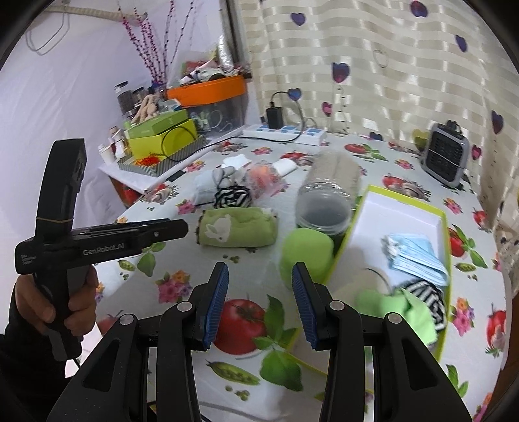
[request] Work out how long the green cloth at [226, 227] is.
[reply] About 11.0cm, I think.
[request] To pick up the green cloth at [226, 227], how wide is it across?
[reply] My estimate is 5.5cm.
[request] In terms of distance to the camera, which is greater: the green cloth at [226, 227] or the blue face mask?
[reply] The green cloth lies farther out.
